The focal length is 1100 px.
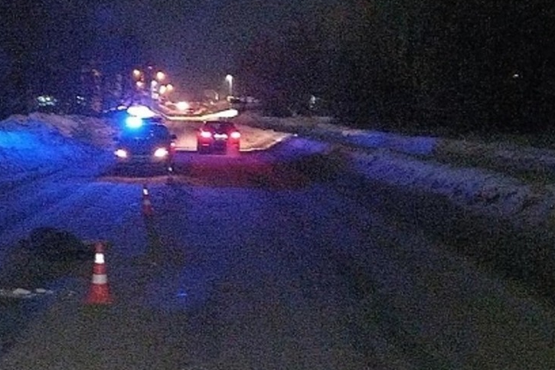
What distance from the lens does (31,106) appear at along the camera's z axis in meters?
78.0

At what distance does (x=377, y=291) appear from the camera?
1333 centimetres

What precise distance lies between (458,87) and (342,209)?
2501cm

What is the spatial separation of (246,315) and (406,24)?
3564cm

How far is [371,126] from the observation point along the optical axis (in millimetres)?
65028

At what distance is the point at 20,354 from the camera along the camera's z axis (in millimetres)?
9604

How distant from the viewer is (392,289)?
1348 centimetres

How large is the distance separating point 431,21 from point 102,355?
3701 cm

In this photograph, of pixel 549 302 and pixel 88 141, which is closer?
pixel 549 302

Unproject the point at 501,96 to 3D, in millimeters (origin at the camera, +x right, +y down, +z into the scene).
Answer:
(9648, -3796, 47885)

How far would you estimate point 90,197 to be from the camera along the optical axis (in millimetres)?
27183

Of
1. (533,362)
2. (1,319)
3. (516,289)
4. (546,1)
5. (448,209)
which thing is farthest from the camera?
(546,1)

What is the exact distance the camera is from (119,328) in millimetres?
10836

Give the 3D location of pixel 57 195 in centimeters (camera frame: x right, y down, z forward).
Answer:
(-555, 27, 2763)

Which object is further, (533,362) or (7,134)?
(7,134)

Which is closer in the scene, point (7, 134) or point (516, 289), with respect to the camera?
point (516, 289)

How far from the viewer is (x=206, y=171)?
37596mm

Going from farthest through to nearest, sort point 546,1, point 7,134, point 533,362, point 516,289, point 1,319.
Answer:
point 7,134 > point 546,1 > point 516,289 > point 1,319 > point 533,362

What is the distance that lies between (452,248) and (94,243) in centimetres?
563

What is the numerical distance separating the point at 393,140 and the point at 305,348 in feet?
118

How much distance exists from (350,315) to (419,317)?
726 millimetres

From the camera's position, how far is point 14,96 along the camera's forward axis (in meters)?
72.4

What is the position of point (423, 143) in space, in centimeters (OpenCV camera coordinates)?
(540, -152, 4083)
